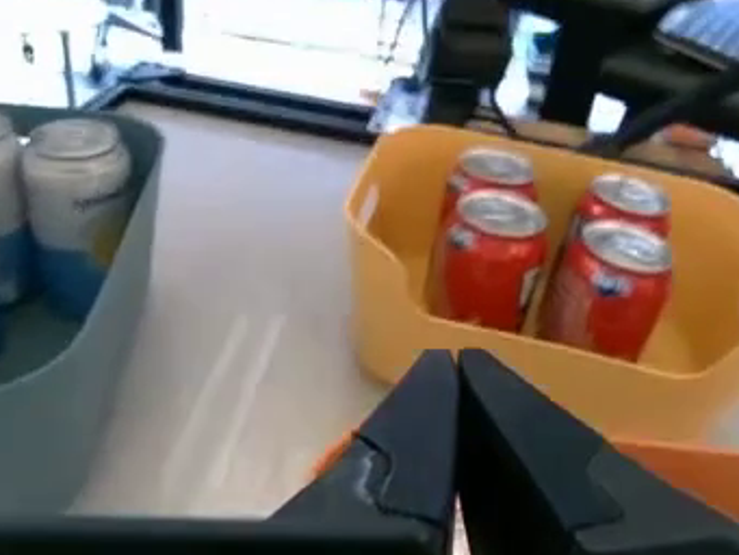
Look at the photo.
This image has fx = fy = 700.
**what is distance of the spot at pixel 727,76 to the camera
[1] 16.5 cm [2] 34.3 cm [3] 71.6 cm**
3

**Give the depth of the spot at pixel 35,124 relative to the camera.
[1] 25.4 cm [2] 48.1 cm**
2

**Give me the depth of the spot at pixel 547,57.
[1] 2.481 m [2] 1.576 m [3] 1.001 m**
3

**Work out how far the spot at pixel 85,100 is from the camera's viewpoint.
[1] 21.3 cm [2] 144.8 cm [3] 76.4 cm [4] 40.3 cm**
3

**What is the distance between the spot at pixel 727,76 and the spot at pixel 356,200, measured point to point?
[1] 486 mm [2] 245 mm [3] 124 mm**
1

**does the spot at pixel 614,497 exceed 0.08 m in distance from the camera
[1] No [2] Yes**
1

